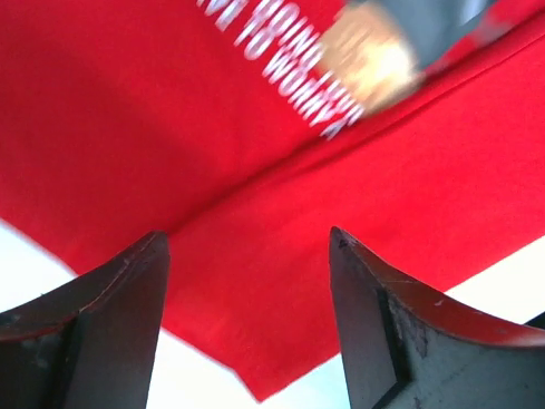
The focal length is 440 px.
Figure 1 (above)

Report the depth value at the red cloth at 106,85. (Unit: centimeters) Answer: Approximately 17.1 cm.
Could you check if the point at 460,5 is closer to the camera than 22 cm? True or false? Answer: True.
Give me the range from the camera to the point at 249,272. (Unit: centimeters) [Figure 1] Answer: Approximately 23.0 cm.
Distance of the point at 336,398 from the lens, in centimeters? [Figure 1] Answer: Approximately 30.2 cm.
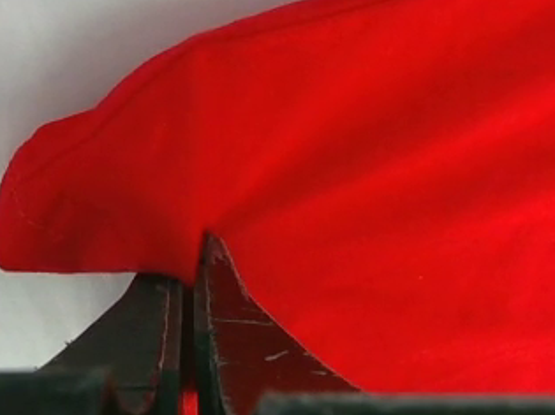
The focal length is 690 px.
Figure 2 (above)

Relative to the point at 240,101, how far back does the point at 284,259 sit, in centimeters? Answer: Approximately 2.6 cm.
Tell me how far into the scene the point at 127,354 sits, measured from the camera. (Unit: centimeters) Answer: Approximately 8.4 cm.
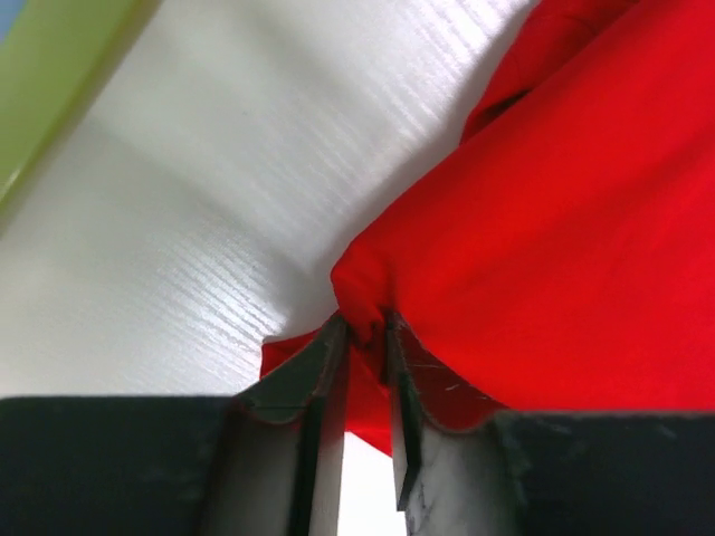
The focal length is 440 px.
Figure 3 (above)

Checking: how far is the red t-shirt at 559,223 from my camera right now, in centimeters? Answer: Approximately 13.8 cm.
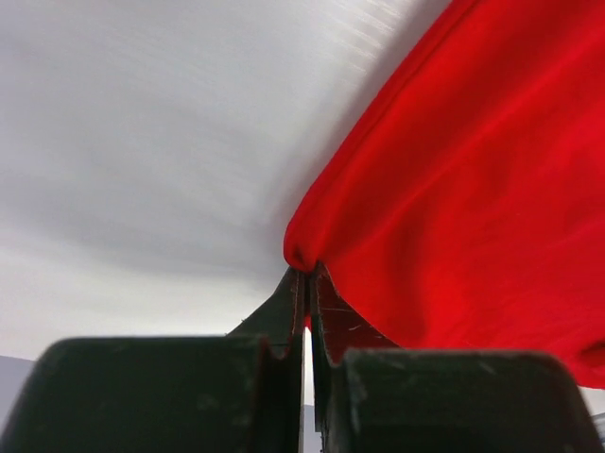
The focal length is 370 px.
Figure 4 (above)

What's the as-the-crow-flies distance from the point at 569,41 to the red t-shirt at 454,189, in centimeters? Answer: Approximately 5.0 cm.
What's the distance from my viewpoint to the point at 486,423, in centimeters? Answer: Approximately 2.9 cm.
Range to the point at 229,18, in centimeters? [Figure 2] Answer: Approximately 12.3 cm.
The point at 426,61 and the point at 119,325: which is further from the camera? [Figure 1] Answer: The point at 426,61.
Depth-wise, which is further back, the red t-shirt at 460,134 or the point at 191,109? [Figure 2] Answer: The red t-shirt at 460,134.
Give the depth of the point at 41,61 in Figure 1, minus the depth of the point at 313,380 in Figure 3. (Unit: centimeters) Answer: 7.5 cm.
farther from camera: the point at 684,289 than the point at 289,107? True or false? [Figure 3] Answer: True.
